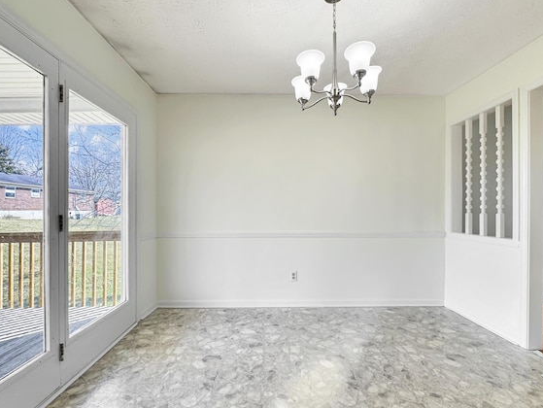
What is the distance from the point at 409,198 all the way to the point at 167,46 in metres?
2.96

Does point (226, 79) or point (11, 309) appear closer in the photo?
point (11, 309)

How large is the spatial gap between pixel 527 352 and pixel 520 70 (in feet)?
7.65

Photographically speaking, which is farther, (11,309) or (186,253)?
(186,253)

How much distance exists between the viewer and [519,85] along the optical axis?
2.40 m

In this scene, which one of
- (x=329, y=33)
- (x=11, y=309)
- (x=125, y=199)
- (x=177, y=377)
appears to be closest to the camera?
(x=11, y=309)

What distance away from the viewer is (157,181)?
10.7 ft

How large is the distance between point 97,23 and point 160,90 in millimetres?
1145

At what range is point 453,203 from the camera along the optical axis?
3256 millimetres

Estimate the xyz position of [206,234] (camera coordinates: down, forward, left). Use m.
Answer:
(0.37, 3.25, 0.77)

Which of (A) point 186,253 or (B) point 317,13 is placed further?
(A) point 186,253

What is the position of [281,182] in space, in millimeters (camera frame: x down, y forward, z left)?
(-252, 3284, -114)

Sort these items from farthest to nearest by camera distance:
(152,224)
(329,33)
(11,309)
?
(152,224) → (329,33) → (11,309)

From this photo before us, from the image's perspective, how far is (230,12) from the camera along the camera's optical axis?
76.4 inches

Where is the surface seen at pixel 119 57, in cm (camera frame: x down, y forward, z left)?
(-128, 247, 134)

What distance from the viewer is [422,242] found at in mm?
3302

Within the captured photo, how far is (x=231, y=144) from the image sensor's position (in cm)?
329

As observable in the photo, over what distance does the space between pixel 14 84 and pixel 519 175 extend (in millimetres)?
3609

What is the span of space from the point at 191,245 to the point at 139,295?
0.76 metres

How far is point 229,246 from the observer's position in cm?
326

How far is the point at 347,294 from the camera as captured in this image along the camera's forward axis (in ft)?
10.7

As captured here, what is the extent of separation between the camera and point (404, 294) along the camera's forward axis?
10.7 feet

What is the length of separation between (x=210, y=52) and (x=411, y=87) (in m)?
2.20
